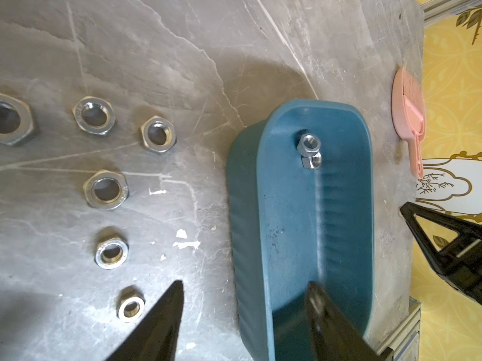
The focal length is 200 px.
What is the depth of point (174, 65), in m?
0.165
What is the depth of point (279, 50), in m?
0.229
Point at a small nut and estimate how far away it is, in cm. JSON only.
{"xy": [157, 130], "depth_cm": 15.9}
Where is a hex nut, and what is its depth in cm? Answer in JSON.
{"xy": [90, 105], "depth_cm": 13.0}
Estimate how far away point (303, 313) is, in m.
0.248
